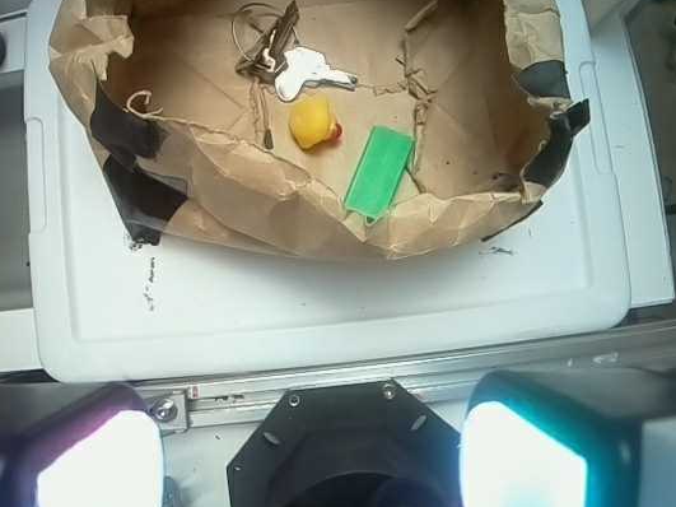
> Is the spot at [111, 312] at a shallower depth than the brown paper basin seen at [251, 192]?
no
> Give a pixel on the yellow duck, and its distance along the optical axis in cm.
[313, 122], 27.2 centimetres
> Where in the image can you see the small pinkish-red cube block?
I don't see any small pinkish-red cube block in this image.
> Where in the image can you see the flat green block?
[376, 171]
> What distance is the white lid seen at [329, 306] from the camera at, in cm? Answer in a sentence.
By my estimate, the white lid seen at [329, 306] is 28.3 centimetres from the camera.
